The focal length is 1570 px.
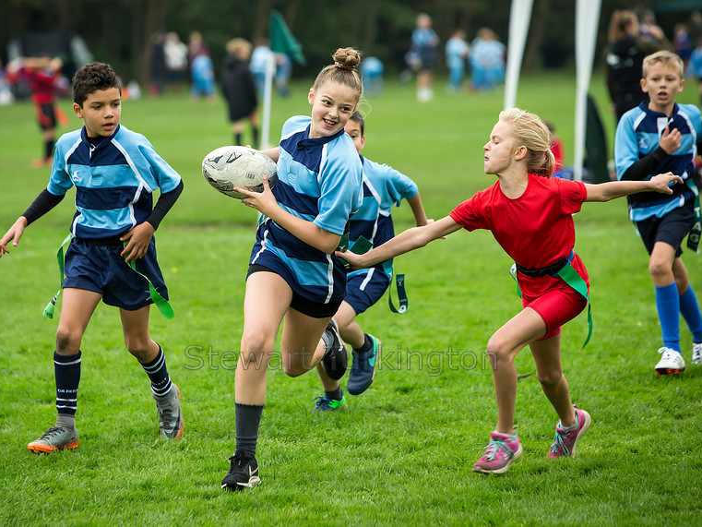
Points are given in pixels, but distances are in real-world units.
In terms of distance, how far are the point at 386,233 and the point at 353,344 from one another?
0.76 meters

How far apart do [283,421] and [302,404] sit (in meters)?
0.56

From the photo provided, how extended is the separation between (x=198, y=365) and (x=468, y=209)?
4.37 metres

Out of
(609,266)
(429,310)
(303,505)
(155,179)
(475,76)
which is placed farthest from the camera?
(475,76)

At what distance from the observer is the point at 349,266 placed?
26.6 feet

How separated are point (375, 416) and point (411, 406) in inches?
15.8

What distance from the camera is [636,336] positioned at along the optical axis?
495 inches

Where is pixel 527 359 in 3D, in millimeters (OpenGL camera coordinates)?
(1318, -718, -11759)

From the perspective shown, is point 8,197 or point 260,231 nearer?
point 260,231

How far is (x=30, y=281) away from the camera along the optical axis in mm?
16602

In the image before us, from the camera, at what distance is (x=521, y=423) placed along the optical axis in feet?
30.7

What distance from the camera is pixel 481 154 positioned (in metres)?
33.5

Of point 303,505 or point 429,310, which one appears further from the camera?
point 429,310

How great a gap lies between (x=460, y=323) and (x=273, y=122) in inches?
1321

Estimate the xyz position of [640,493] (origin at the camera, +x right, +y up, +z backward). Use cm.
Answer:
(137, -108, -742)

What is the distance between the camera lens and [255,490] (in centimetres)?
754

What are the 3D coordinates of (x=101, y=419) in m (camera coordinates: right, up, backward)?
(-1.53, -0.96, -9.64)

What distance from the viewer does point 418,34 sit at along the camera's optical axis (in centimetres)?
6815

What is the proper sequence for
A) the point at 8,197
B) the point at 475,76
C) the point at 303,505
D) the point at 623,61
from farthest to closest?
the point at 475,76, the point at 8,197, the point at 623,61, the point at 303,505

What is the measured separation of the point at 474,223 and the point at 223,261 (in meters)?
10.3

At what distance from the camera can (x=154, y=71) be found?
2960 inches

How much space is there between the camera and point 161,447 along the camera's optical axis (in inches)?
347

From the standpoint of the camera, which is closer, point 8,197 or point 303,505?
point 303,505
